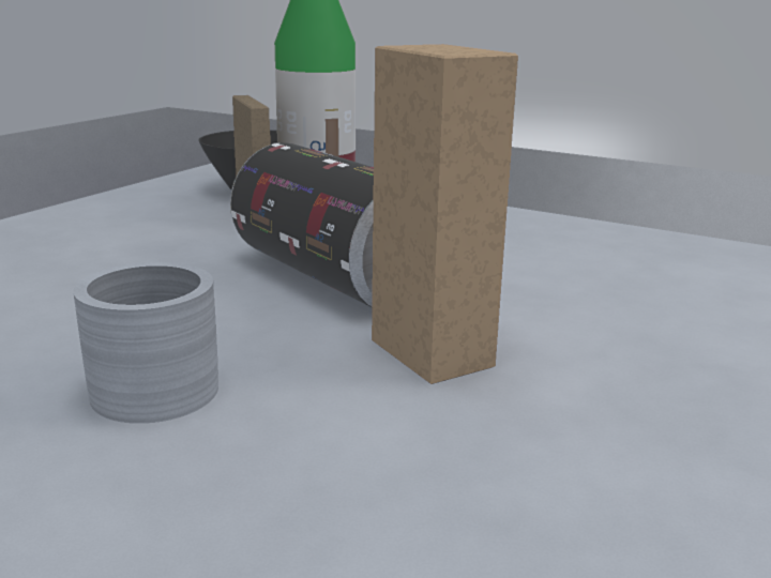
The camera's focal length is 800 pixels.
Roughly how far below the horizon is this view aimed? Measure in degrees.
21 degrees
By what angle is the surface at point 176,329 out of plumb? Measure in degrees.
0 degrees
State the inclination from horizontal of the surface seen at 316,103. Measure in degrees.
90 degrees
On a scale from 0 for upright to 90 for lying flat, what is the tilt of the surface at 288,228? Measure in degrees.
4 degrees
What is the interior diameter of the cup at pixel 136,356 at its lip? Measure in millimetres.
41 millimetres
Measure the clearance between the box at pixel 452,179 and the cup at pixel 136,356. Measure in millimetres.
73 millimetres
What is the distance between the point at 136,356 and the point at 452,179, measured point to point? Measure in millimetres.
132 millimetres
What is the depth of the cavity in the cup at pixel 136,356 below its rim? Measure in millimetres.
43 millimetres
